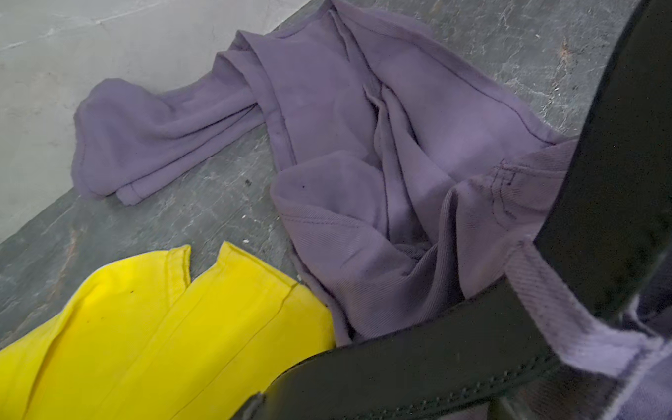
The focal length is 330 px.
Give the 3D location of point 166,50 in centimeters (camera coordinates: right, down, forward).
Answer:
(-20.1, -17.9, 44.6)

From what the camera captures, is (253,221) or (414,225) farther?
(253,221)

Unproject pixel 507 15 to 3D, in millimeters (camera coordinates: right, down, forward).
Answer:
(213, -224, 396)

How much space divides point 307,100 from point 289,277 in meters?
0.195

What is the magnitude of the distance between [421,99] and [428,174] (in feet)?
0.285

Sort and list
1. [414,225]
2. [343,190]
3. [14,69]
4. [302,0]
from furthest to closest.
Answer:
[302,0], [14,69], [343,190], [414,225]

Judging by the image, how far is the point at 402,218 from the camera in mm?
284

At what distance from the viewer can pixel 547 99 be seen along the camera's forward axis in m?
0.323

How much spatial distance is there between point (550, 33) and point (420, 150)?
0.233m

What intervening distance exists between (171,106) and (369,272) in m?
0.305

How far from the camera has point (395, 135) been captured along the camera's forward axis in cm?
31.4

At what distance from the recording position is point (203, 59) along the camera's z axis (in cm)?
47.5

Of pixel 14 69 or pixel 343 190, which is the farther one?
pixel 14 69

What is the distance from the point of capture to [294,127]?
0.382 m

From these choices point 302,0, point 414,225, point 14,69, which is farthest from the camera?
point 302,0

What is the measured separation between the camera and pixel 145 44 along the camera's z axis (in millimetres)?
430

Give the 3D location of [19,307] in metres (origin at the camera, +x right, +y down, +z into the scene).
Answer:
(-0.311, 0.093, 0.373)

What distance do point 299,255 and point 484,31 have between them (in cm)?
33.4

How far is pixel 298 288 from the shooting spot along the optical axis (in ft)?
0.954

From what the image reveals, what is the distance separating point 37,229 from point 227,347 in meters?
0.291

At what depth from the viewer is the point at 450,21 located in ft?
1.365

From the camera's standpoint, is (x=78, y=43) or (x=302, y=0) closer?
(x=78, y=43)

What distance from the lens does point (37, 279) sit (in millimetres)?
385
